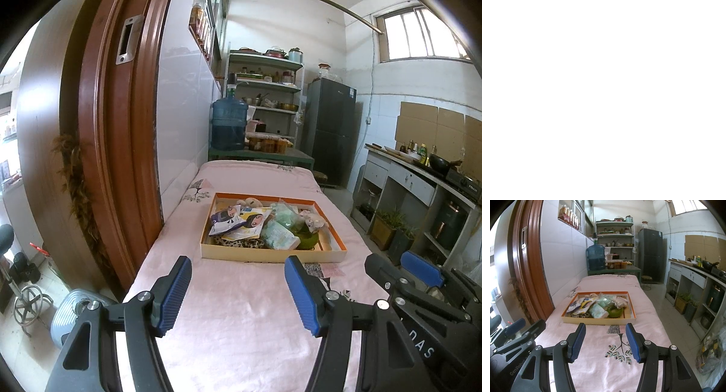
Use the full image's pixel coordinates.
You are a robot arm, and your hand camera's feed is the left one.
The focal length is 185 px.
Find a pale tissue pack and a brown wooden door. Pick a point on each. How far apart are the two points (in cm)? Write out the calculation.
Pale tissue pack: at (278, 237), depth: about 35.8 cm
Brown wooden door: at (100, 151), depth: about 25.2 cm
Gap across the image: about 36.7 cm
Depth gap = 35.8 - 25.2 = 10.6 cm
Total distance = sqrt(gap across the image^2 + depth gap^2) = sqrt(36.7^2 + 10.6^2) = 38.2 cm
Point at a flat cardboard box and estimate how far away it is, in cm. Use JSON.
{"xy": [271, 256], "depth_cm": 33.6}
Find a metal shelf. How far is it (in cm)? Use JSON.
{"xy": [265, 86], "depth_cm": 205.0}
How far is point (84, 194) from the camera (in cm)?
29.5
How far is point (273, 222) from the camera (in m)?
0.387
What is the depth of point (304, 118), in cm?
227.4
